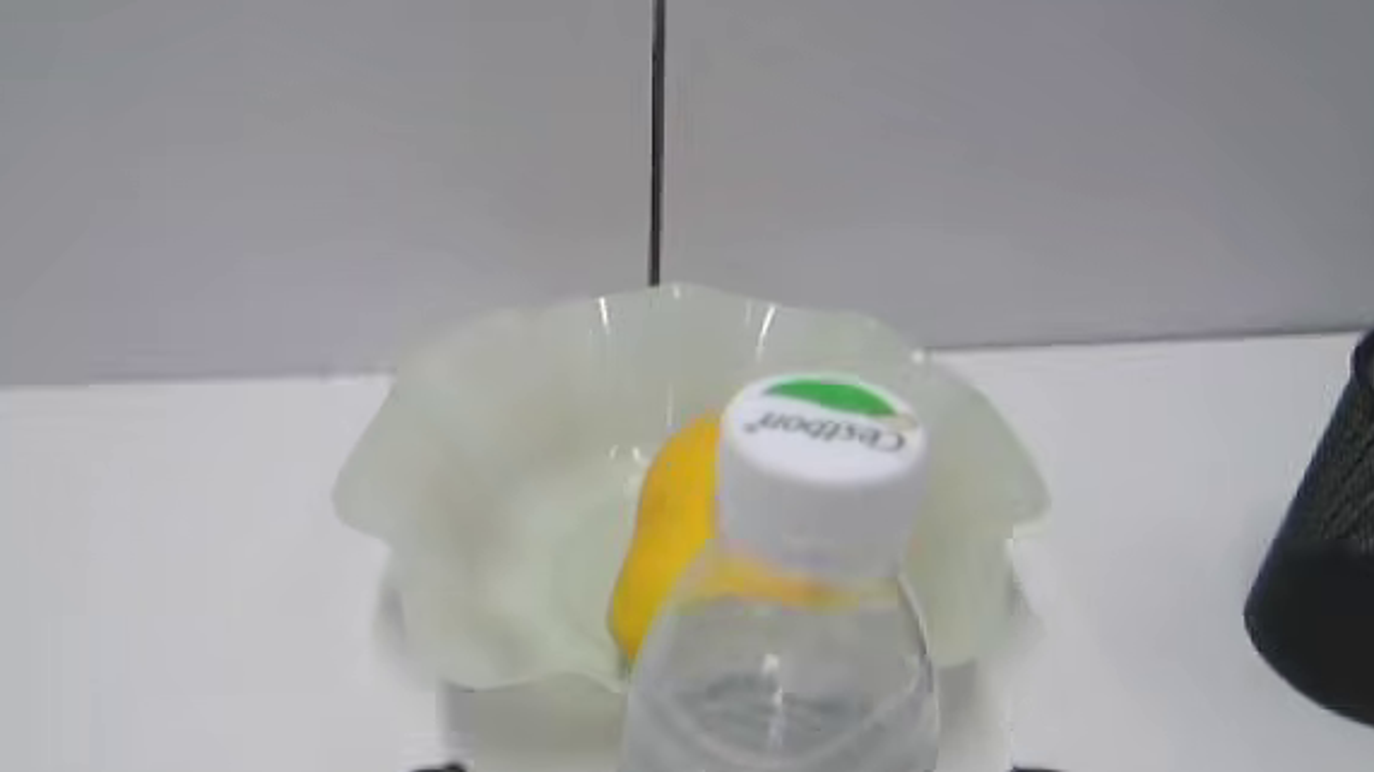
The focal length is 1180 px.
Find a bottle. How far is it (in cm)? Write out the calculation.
Location: (783, 727)
Edge pixels: (627, 724), (935, 763)
Apparent span = √((935 − 627)² + (763 − 724)²) = 310 px
Real span ≈ 5.5 cm
Depth = focal length × real span / apparent span = 1180 × 5.5 / 310 = 20.9 cm
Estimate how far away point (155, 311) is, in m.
0.46
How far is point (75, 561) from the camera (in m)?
0.39
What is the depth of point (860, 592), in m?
0.19
